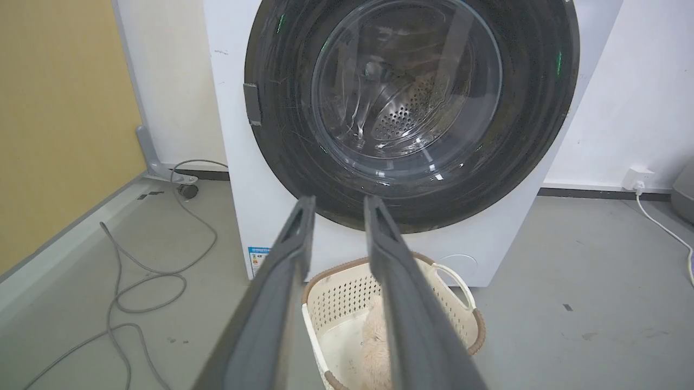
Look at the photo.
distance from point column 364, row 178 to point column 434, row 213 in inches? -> 6.0 inches
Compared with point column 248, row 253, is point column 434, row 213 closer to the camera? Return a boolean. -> true
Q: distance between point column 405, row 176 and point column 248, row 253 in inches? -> 15.7 inches
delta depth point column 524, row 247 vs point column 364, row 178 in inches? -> 13.8 inches
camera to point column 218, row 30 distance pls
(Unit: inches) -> 15.2 inches
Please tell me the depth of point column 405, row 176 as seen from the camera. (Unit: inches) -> 21.1 inches
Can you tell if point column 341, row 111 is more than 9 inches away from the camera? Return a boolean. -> true
